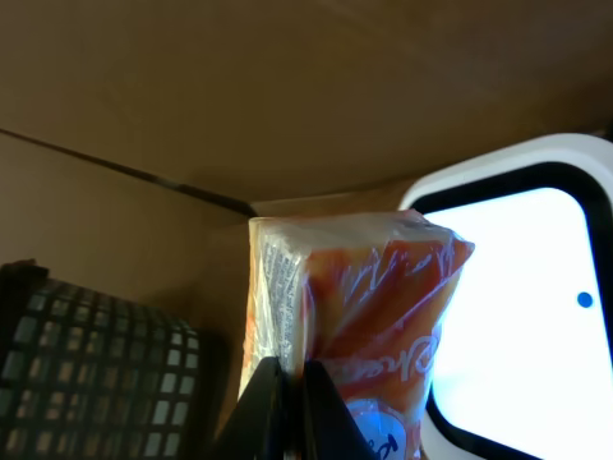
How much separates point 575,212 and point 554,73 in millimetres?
98

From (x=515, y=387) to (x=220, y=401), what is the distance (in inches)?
18.96

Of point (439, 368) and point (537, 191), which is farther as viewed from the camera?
point (439, 368)

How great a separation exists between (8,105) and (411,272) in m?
0.520

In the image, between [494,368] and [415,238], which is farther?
[494,368]

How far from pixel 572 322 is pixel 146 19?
218 millimetres

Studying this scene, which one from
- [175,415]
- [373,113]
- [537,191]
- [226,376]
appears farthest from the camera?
[226,376]

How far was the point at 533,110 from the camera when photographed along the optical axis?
0.660 feet

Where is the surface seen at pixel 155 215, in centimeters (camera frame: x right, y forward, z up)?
(-32.2, 87.2, 3.1)

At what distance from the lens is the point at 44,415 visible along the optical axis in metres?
0.436

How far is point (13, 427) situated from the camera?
42.0cm

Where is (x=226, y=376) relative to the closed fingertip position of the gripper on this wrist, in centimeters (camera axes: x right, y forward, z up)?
(-10.3, 44.7, -15.8)

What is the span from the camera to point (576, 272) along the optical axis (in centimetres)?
10.3

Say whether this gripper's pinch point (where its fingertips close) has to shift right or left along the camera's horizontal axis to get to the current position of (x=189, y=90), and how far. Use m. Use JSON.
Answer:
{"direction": "left", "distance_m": 0.077}

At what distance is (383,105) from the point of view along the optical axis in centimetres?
23.2

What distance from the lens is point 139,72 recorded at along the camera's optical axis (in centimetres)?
26.7

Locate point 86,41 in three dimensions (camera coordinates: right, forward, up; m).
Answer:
(-0.130, 0.240, 0.111)

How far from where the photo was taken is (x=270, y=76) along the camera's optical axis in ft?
0.758

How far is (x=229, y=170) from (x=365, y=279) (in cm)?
41.9

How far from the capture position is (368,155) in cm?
31.4

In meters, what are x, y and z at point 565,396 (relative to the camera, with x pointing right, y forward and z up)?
(0.066, 0.106, -0.043)

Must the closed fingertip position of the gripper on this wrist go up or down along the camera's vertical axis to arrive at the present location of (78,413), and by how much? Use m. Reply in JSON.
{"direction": "down", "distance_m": 0.170}

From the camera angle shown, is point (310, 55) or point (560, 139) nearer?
point (560, 139)

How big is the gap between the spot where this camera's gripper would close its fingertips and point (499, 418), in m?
0.070

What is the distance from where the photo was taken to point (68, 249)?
782mm

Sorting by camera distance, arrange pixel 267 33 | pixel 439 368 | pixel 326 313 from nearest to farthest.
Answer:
pixel 326 313
pixel 439 368
pixel 267 33

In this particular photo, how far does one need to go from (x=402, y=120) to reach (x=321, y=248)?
7.22 inches
